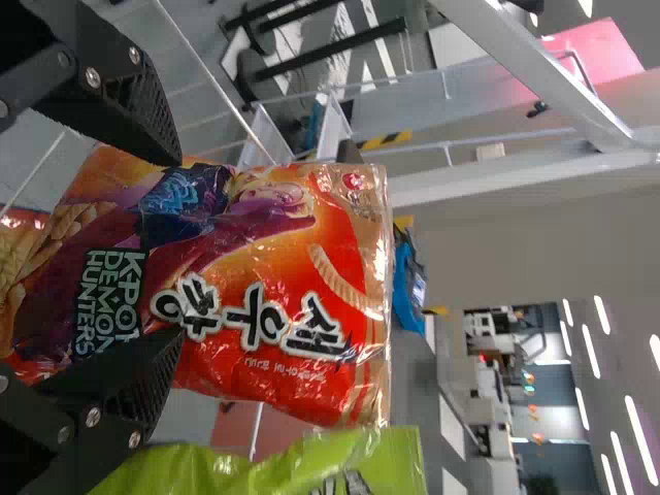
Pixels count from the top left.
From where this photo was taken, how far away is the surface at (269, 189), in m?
0.22 metres
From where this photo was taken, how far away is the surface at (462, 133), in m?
1.93 metres
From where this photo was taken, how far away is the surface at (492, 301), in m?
2.07 metres
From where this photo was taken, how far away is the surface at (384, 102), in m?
2.34 metres
